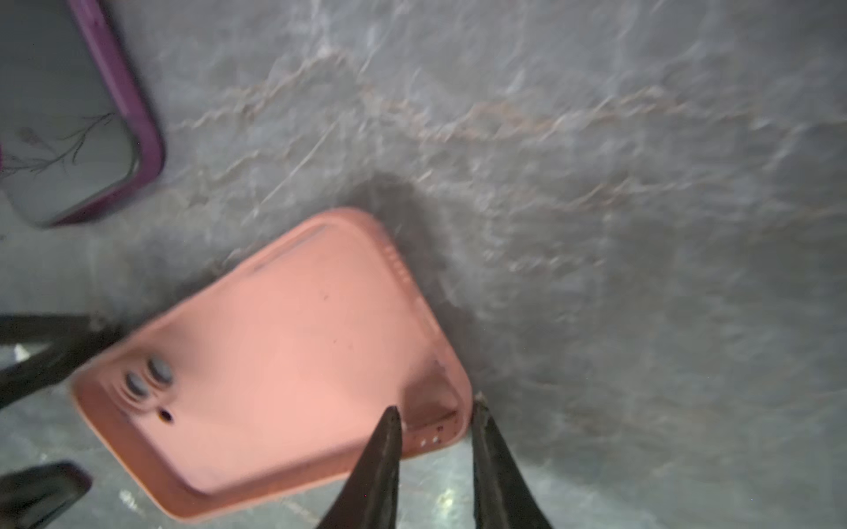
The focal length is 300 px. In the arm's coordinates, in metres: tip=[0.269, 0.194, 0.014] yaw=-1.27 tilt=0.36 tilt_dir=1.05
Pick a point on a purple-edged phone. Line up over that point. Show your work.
Purple-edged phone: at (80, 142)
Going straight down, the gripper lands at: (431, 424)
Gap right in the image: about -0.118 m
Gap up in the image: about 0.082 m
Image right, in the arm's axes = (cos(yaw), sin(yaw)) = (cos(-1.27), sin(-1.27)) = (0.296, -0.955)
Image up, in the arm's axes = (-sin(yaw), cos(yaw)) = (0.955, 0.296)
Move = gap right * image right + gap up * image up = -0.118 * (0.296, -0.955) + 0.082 * (0.955, 0.296) = (0.043, 0.137) m
Target = tip + move = (0.269, 0.194) + (0.043, 0.137) = (0.312, 0.331) m
Length of the move = sqrt(0.043^2 + 0.137^2) = 0.144 m
Lined up before the move (within 0.02 m)? 0.144 >= 0.02, so no
